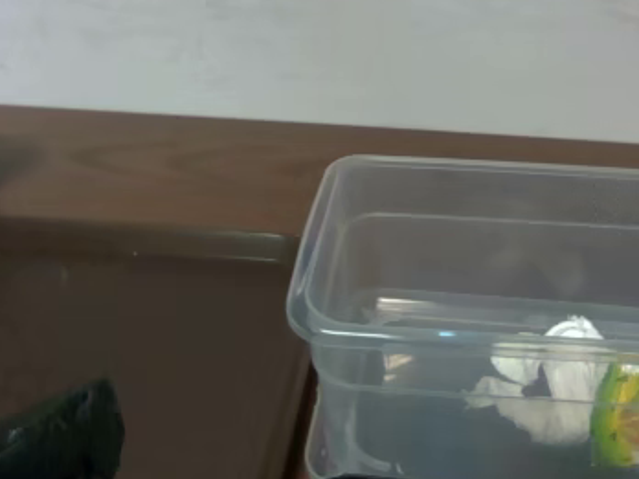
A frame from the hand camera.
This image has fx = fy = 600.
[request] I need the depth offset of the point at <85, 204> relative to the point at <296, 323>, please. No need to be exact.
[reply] 28 cm.
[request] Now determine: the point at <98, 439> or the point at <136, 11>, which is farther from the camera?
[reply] The point at <136, 11>.
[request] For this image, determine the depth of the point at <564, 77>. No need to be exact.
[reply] 56 cm.
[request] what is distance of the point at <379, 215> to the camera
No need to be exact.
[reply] 33 cm.
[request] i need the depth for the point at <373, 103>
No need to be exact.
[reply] 61 cm.
